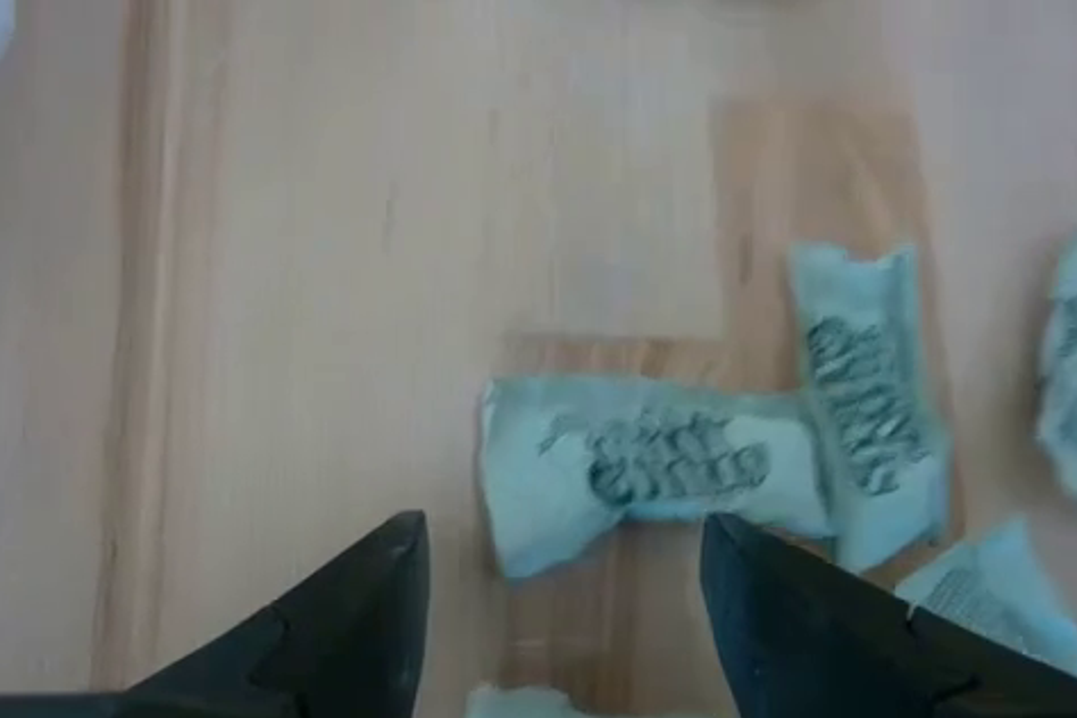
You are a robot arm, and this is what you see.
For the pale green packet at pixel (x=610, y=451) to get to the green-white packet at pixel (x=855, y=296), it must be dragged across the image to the right.
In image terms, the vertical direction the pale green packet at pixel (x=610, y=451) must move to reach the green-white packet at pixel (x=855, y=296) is up.
